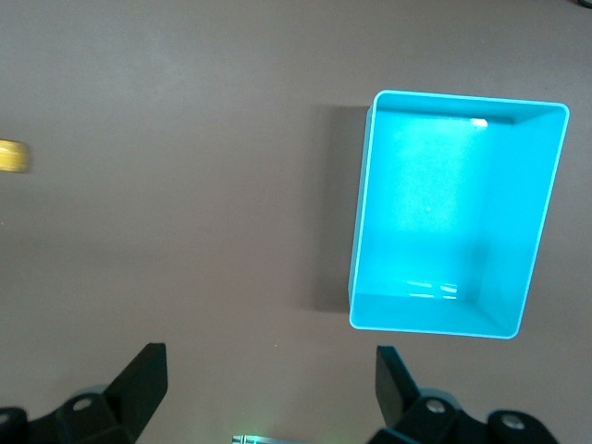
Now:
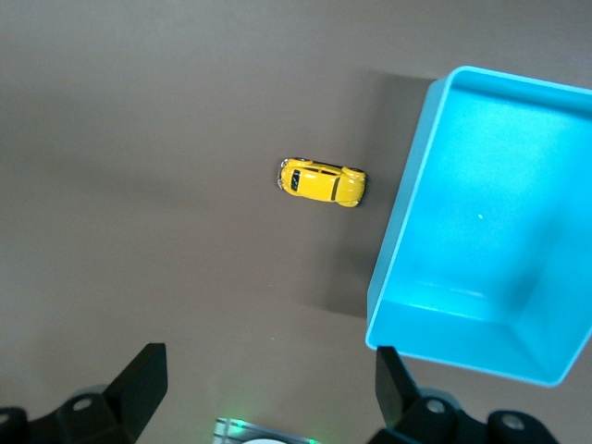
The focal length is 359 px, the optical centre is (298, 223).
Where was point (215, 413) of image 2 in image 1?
[229, 430]
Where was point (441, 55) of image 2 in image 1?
[370, 89]
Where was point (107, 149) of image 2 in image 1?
[114, 197]
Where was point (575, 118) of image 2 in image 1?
[480, 123]
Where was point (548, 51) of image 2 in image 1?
[447, 77]
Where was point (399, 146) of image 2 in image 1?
[351, 162]
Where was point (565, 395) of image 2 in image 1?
[535, 357]
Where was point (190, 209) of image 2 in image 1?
[188, 238]
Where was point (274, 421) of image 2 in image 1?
[285, 430]
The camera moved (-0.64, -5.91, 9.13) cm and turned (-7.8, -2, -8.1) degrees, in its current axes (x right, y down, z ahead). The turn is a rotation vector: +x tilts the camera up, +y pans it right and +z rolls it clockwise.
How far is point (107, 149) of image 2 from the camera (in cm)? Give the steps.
Same point in image 1: (114, 197)
Lens distortion: small
Corrected for the turn = (114, 197) rotated by (7.8, 2, 8.1) degrees = (134, 123)
Parallax in x = 134 - 107 = 27 px
Pixels from centre = 134 - 298 = -164 px
Depth = (focal length × move right - pixels from centre × move ahead) / parallax = (359 × (-0.64) - (-164) × 9.13) / 27 = (-229.76 - (-1497.32)) / 27 = 1267.56 / 27 = 46.9 cm
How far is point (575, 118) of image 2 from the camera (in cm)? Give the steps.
Same point in image 1: (480, 123)
Lens distortion: small
Corrected for the turn = (480, 123) rotated by (7.8, 2, 8.1) degrees = (521, 95)
Parallax in x = 521 - 575 = -54 px
Pixels from centre = 521 - 298 = 223 px
Depth = (focal length × move right - pixels from centre × move ahead) / parallax = (359 × (-0.64) - 223 × 9.13) / (-54) = (-229.76 - 2035.99) / (-54) = -2265.75 / (-54) = 42.0 cm
